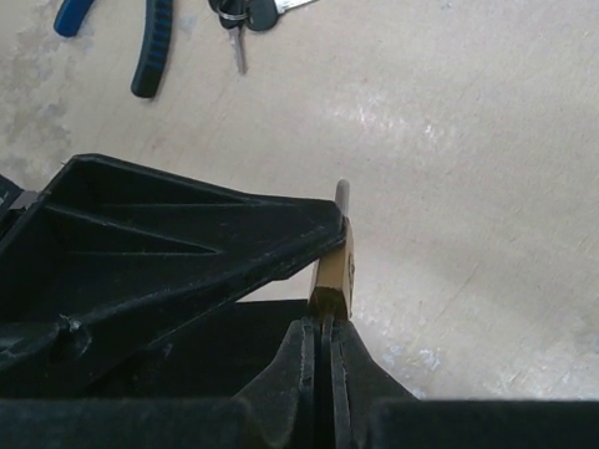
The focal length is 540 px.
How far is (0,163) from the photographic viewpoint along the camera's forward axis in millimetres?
506

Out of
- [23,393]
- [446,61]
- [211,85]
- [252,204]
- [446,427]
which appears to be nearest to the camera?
[446,427]

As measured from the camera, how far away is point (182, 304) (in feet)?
0.435

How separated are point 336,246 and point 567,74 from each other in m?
0.185

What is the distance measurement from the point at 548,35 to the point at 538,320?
0.147m

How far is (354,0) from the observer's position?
32.3 centimetres

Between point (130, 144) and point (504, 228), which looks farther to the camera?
point (130, 144)

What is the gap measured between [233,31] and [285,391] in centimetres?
32.2

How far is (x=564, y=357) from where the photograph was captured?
0.879ft

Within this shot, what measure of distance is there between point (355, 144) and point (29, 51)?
12.88 inches

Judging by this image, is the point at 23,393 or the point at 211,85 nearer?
the point at 23,393

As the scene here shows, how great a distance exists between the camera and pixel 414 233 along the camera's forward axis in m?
0.308

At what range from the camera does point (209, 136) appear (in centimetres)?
38.2

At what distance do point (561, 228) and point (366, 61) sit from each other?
14.6 cm

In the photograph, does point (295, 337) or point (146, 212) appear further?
point (146, 212)

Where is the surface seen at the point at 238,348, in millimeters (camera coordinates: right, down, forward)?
(-17, 35, 156)

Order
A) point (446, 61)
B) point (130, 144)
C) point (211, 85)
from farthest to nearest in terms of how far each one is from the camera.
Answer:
point (130, 144)
point (211, 85)
point (446, 61)

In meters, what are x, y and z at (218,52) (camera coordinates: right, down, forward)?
(-0.055, -0.119, 0.376)

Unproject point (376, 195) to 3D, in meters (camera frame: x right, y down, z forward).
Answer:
(0.046, -0.017, 0.319)

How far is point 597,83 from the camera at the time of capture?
258mm

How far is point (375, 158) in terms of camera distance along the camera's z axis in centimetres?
31.9

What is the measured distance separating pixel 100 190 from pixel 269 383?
0.095 m

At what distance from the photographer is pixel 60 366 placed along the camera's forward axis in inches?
4.58
